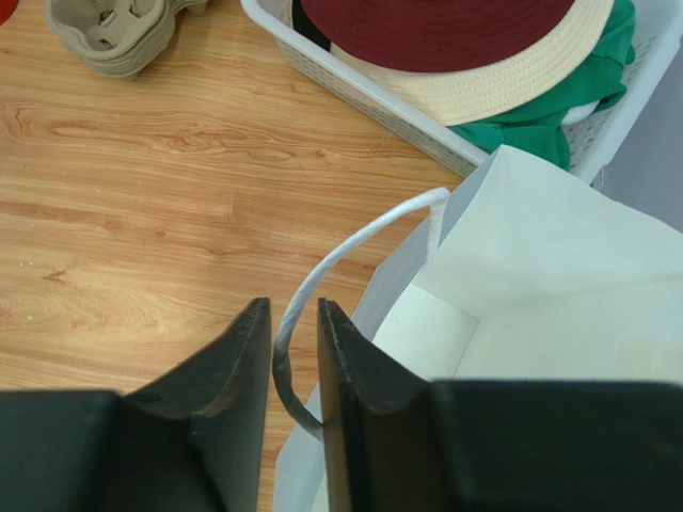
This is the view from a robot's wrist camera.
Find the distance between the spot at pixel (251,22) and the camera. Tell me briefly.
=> Somewhere near 50.9 centimeters.
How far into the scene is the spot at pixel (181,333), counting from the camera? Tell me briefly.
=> I'd estimate 43.0 centimeters.
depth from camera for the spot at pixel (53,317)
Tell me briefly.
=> Approximately 41.8 centimeters.
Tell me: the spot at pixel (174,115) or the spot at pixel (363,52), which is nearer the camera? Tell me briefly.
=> Closer: the spot at pixel (363,52)
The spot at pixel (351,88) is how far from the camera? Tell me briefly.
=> Approximately 43.0 centimeters.
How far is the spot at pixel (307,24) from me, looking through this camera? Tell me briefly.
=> 42.9 centimeters or so.
